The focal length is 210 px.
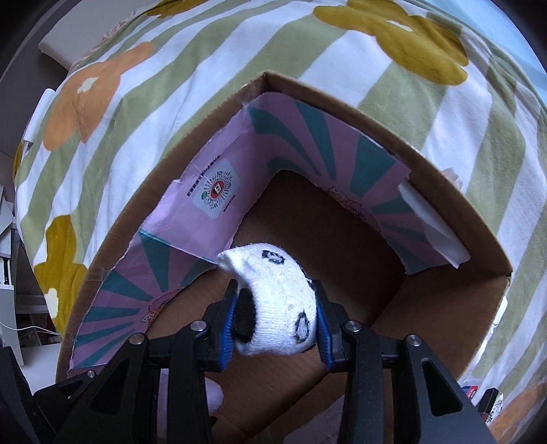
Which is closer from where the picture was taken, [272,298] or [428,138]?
[272,298]

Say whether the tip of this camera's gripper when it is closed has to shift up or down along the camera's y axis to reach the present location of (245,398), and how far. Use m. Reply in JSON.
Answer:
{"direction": "down", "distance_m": 0.117}

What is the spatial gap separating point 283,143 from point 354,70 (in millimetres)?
135

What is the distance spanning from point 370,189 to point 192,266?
0.125 m

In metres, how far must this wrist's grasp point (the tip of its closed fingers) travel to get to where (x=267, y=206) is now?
0.069

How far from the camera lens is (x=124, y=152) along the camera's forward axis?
0.191 metres

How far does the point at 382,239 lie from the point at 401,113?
0.126 metres

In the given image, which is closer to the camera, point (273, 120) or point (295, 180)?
point (273, 120)

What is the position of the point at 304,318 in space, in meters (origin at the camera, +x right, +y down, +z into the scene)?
(0.013, 0.036, 0.082)

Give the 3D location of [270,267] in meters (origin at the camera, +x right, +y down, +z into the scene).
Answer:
(-0.001, 0.017, 0.098)

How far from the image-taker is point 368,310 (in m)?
0.145

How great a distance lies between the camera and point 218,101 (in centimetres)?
18.4

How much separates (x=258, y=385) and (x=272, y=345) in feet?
0.377

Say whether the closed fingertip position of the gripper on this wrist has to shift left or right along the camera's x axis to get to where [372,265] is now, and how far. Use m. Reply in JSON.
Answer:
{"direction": "right", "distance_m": 0.076}

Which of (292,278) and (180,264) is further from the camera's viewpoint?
(180,264)

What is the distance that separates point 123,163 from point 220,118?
18.9cm

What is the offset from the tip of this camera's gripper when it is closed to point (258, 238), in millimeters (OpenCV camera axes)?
(-13, -31, 36)

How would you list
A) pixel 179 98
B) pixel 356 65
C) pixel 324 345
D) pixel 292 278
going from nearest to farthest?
pixel 324 345, pixel 292 278, pixel 356 65, pixel 179 98

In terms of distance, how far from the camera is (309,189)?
0.535 ft

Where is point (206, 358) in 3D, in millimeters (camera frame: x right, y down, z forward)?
(-23, 43, 59)

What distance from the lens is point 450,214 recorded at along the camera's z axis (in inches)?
2.74

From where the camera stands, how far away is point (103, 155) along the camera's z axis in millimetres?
198

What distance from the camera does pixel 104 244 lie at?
77 mm

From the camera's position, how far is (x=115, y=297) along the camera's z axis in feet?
0.327

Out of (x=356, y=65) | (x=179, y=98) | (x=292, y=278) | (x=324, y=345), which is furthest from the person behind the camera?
(x=179, y=98)

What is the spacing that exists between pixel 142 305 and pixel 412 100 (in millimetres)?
309

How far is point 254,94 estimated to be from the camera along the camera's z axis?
0.286 feet
